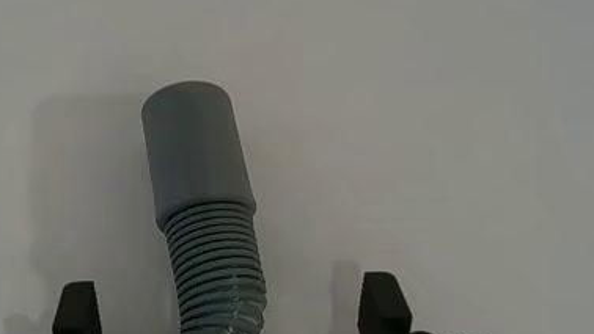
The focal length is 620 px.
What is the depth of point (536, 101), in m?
0.19
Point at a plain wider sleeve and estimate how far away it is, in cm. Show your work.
Pixel: (195, 152)
Opposite edges: (149, 159), (241, 142)
Size in the image = √((241 − 149)² + (159 − 142)²) = 94 px
Real size ≈ 2.5 cm
Depth = focal length × real size ÷ size in the image = 620 × 2.5 ÷ 94 = 16.5 cm
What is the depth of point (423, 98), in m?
0.19
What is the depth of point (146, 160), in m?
0.19
